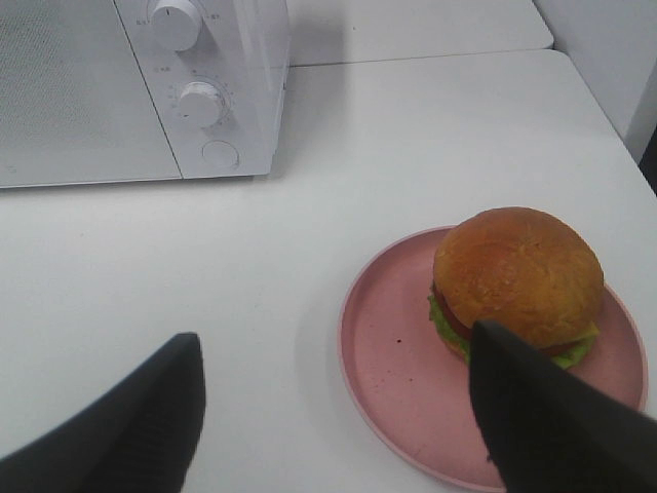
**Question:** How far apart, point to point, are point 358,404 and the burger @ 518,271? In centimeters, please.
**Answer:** 13.8 centimetres

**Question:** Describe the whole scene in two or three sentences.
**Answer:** A burger with a browned bun and some green showing at its edge sits on a round pink plate on a white surface. Behind it, at the upper left, is a grey panel with round knob-like parts. Two dark, blurry gripper fingers reach in from the bottom of the view.

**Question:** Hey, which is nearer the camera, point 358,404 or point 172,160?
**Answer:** Point 358,404

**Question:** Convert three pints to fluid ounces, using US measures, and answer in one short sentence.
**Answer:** Three US pints is 48 US fluid ounces.

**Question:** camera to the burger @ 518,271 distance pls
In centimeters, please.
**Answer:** 31.6 centimetres

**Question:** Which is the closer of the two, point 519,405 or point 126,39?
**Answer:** Point 519,405

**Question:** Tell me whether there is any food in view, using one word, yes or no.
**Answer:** Yes

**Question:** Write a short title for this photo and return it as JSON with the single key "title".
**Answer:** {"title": "Burger on a Pink Plate"}

